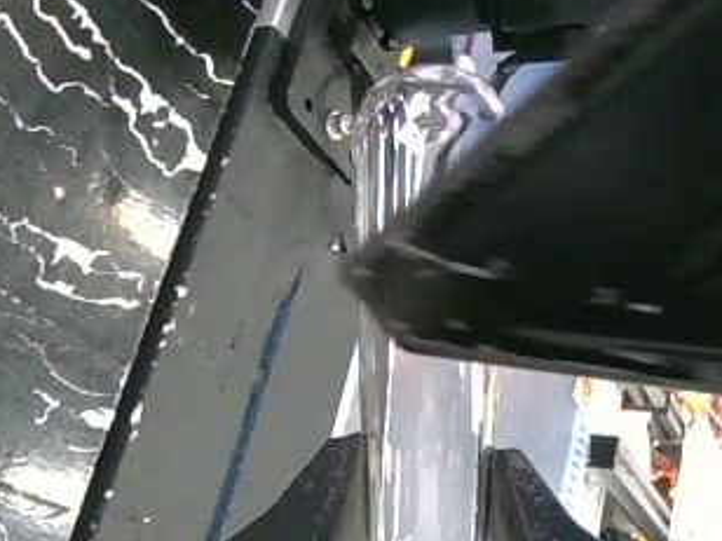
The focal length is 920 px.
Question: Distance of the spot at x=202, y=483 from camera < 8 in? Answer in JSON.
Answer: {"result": false}

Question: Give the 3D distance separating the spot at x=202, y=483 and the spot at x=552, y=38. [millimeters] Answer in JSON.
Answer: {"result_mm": 231}

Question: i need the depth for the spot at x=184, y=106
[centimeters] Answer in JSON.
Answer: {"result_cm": 35.6}

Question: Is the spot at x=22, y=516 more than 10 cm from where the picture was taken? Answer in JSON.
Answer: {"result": true}

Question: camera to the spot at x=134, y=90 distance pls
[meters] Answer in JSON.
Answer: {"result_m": 0.334}

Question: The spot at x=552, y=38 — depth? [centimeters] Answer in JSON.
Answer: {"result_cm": 38.6}

